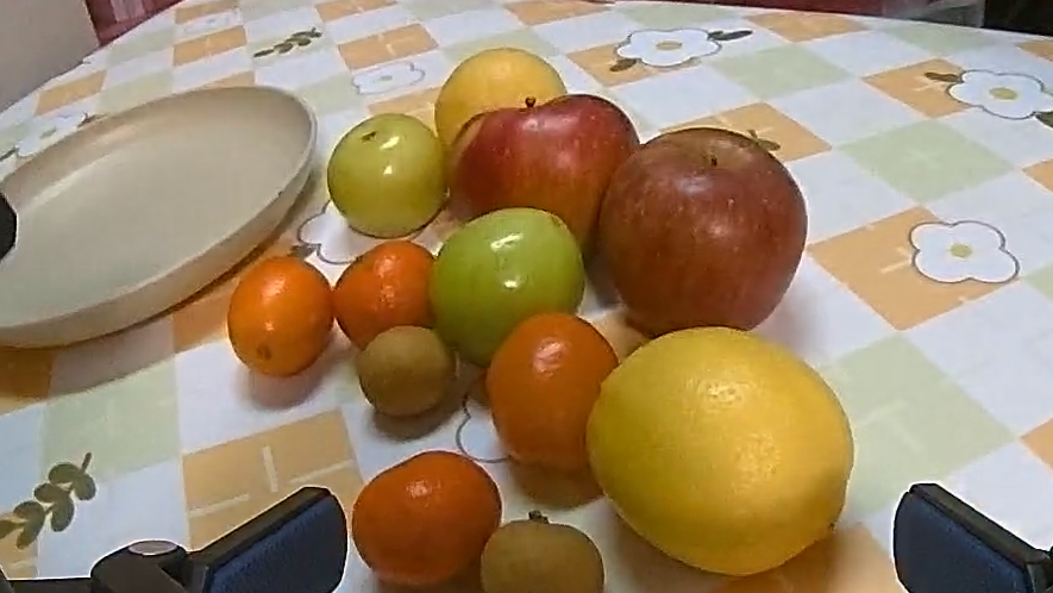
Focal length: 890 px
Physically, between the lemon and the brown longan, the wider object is the lemon.
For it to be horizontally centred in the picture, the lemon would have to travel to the left.
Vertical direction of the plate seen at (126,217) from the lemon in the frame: up
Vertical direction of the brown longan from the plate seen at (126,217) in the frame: down
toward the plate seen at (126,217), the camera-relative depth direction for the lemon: farther
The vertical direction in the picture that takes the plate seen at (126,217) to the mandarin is down.
